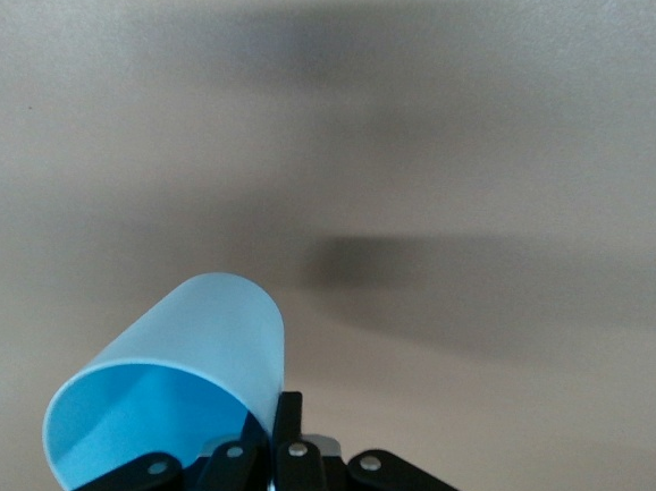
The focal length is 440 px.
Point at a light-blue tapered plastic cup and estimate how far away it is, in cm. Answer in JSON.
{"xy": [174, 387], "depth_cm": 20.5}
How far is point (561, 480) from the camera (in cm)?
27.7
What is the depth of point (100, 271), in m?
0.304
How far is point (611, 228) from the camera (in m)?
0.199
